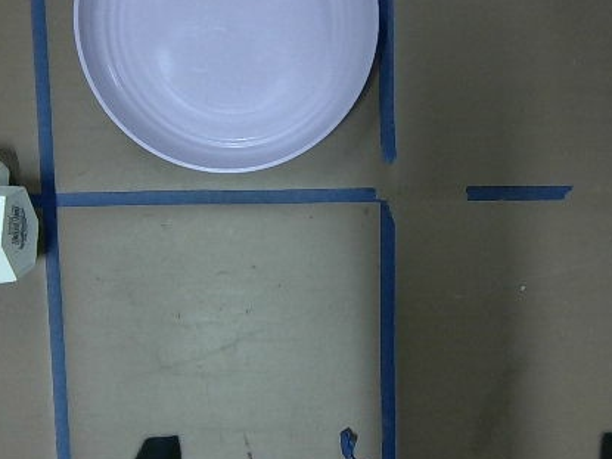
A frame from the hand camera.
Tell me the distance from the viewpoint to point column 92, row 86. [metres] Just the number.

0.456

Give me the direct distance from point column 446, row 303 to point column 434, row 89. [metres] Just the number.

0.152

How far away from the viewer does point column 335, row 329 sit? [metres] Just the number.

0.498

